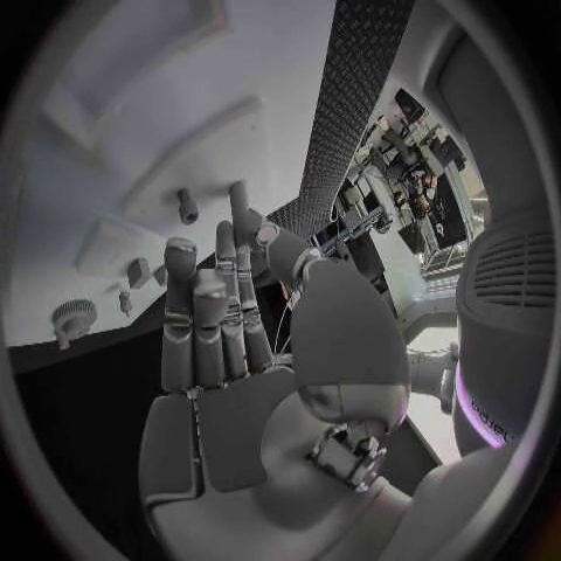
the depth at the spot at pixel (325, 194)? Measure in centimetres. Just the number.
30.4
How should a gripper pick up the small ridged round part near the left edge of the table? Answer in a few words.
Grip gently by its sides
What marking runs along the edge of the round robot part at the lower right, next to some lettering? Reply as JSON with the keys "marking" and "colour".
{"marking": "glowing strip", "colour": "purple"}
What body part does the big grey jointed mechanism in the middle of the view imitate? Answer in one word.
Hand
What's the camera depth reading for the peg near (186, 205)? Measure in centimetres. Just the number.
9.3
What margin of depth does the spot at pixel (395, 240) have over the spot at pixel (193, 184)? Measure in centimetres. Just the number.
251.1
Estimate the real-world distance between the spot at pixel (258, 153) and the peg near (186, 205). Measure in centimetres. Just the number.
6.8
